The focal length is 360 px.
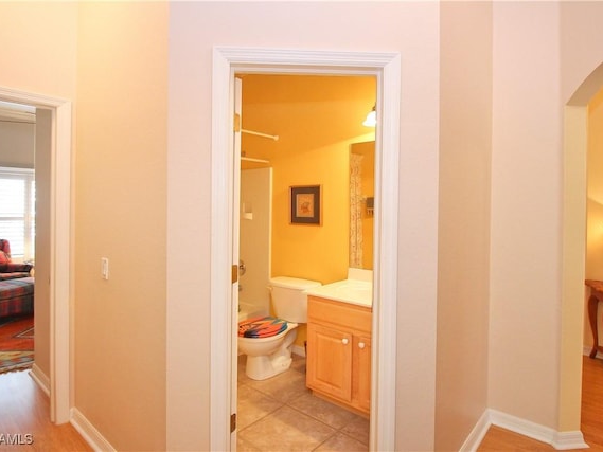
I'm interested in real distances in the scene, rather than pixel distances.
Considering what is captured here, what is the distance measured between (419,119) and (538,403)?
193 centimetres

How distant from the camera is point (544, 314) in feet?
7.26

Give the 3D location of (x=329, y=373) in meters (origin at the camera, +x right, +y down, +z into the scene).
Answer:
(0.20, 1.05, 2.56)

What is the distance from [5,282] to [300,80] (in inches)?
184

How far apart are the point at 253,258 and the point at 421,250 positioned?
2.26m

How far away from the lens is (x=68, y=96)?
2187mm

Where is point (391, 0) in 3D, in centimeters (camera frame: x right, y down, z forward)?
(41, -103, 164)

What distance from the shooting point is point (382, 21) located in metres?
1.64

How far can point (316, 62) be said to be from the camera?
5.29 ft

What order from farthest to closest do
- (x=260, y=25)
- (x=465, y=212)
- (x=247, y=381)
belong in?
1. (x=247, y=381)
2. (x=465, y=212)
3. (x=260, y=25)

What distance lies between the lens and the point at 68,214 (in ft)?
7.21

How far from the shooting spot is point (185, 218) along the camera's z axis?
5.18 feet

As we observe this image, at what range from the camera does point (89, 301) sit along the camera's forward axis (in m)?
2.10

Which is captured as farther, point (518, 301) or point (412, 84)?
point (518, 301)

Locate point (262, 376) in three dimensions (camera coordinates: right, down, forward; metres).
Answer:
(-0.33, 1.25, 2.98)

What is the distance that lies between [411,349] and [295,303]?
1609mm

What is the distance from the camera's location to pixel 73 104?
7.23 feet

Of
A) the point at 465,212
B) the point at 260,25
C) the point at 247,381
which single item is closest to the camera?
the point at 260,25

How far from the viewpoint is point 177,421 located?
5.34ft

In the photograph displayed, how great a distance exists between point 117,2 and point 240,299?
2.75 m

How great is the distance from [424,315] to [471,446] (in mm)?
1038

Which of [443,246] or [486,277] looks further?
[486,277]

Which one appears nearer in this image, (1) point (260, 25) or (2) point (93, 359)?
(1) point (260, 25)
